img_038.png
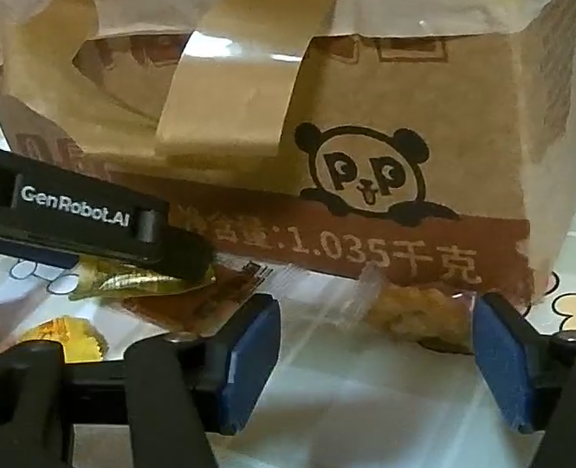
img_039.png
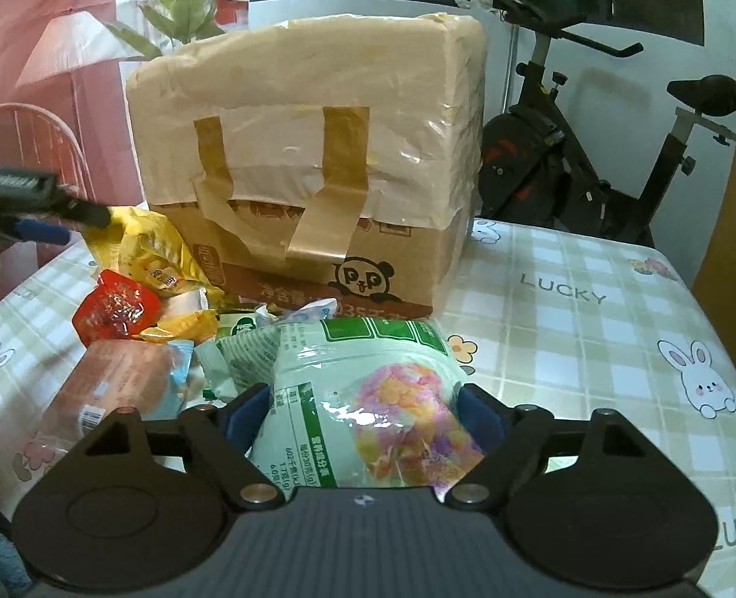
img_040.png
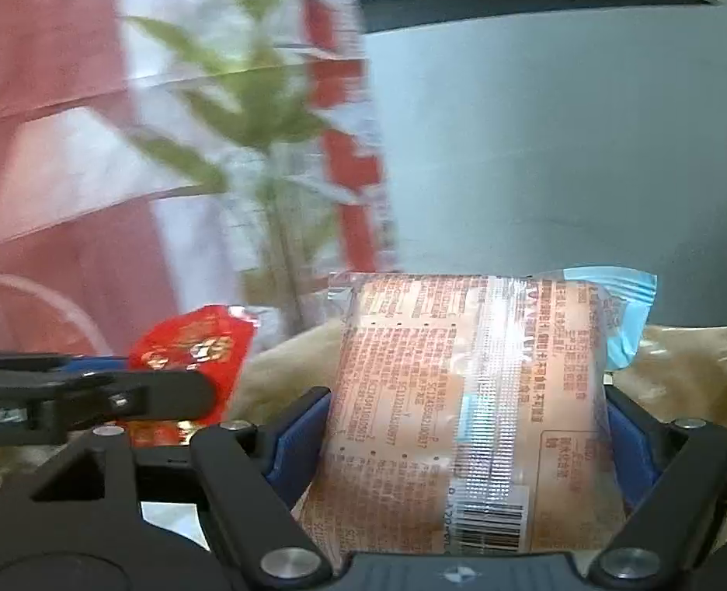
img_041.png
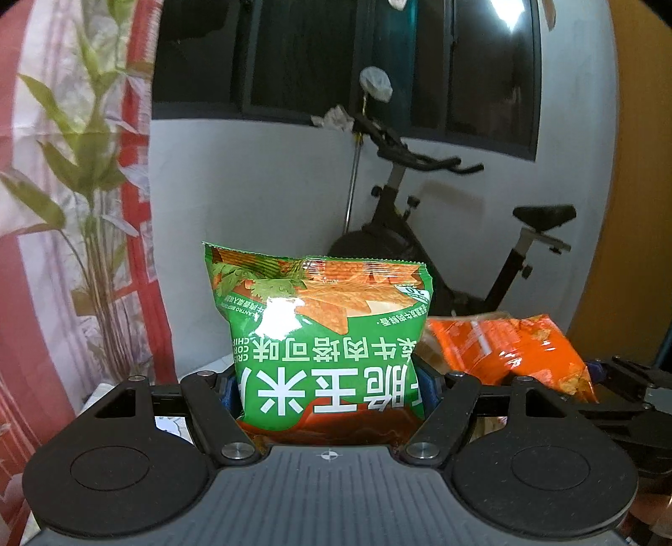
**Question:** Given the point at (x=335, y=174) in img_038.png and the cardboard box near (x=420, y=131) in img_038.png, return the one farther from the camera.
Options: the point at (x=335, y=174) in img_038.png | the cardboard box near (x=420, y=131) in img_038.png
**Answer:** the point at (x=335, y=174) in img_038.png

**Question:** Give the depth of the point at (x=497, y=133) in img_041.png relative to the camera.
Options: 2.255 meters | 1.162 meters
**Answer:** 1.162 meters

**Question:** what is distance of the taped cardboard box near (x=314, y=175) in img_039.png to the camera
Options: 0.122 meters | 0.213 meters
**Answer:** 0.213 meters

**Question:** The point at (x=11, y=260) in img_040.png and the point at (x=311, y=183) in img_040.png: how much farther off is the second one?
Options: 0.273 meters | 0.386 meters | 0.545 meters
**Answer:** 0.273 meters

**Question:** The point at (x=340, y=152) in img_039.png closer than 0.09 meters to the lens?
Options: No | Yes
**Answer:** No

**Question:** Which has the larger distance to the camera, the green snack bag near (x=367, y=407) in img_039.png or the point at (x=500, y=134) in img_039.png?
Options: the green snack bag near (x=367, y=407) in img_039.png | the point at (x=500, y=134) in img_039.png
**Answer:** the point at (x=500, y=134) in img_039.png

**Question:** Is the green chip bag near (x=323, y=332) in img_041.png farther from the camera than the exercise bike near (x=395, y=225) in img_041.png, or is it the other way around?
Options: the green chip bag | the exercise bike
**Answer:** the exercise bike

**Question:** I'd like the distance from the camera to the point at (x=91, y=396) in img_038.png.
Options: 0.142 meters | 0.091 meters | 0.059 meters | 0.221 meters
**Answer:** 0.091 meters

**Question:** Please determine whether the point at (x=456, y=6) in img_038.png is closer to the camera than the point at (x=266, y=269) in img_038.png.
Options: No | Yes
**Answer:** Yes

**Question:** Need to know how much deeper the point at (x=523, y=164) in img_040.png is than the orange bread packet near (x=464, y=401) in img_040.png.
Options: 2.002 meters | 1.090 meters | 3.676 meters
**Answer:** 1.090 meters

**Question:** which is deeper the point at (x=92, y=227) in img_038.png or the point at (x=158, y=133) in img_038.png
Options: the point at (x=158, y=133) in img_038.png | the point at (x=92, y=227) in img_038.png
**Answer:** the point at (x=92, y=227) in img_038.png

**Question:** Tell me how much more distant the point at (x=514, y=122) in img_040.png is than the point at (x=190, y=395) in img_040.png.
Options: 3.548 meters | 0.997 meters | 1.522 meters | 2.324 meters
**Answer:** 0.997 meters

